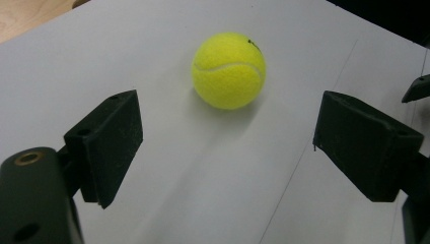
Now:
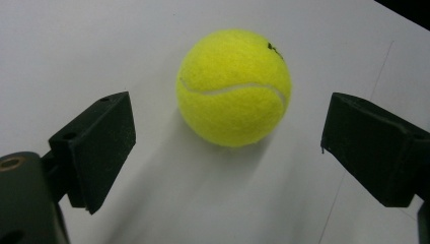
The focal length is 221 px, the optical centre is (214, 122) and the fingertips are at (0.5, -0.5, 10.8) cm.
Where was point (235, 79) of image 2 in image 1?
[227, 60]
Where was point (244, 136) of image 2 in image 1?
[236, 97]
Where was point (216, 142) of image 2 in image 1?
[218, 106]
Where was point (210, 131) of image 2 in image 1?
[213, 95]
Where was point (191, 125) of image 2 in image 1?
[201, 94]
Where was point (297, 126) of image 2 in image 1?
[278, 101]
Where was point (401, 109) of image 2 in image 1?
[360, 90]
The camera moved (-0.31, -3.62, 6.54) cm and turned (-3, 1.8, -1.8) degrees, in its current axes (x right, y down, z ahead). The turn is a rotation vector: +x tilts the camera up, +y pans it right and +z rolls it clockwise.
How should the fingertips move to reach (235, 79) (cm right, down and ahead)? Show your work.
Same point in image 1: (227, 60)
Lens distortion: small
Without the rotation = (227, 60) rotated by (3, -1.8, 1.8) degrees = (222, 48)
Disparity in y = 48 - 79 = -31 px
Pixels from centre = 48 - 122 = -74 px
Depth = (focal length · move down - pixels from centre · move ahead) / disparity = (221 · (-3.62) - (-74) · 6.54) / (-31) = (-800.02 - (-483.96)) / (-31) = -316.06 / (-31) = 10.2 cm
Right of the camera = (x - centre x) · depth / focal length = (235 - 214) · 10.2 / 221 = 1.0 cm
Down from the camera = (y - centre y) · depth / focal length = (79 - 122) · 10.2 / 221 = -2.0 cm
From the fingertips = (right, down, depth) - fingertips = (1.0, -2.0, 10.2) - (0.5, -0.5, 10.8) = (0.5, -1.5, -0.6) cm
Between the fingers? maybe
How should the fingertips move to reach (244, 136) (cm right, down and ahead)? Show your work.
Same point in image 1: (236, 97)
Lens distortion: small
Without the rotation = (236, 97) rotated by (3, -1.8, 1.8) degrees = (230, 86)
Disparity in y = 86 - 136 = -50 px
Pixels from centre = 86 - 122 = -36 px
Depth = (focal length · move down - pixels from centre · move ahead) / disparity = (221 · (-3.62) - (-36) · 6.54) / (-50) = (-800.02 - (-235.44)) / (-50) = -564.58 / (-50) = 11.3 cm
Right of the camera = (x - centre x) · depth / focal length = (244 - 214) · 11.3 / 221 = 1.5 cm
Down from the camera = (y - centre y) · depth / focal length = (136 - 122) · 11.3 / 221 = 0.7 cm
From the fingertips = (right, down, depth) - fingertips = (1.5, 0.7, 11.3) - (0.5, -0.5, 10.8) = (1.0, 1.2, 0.5) cm
Between the fingers? maybe
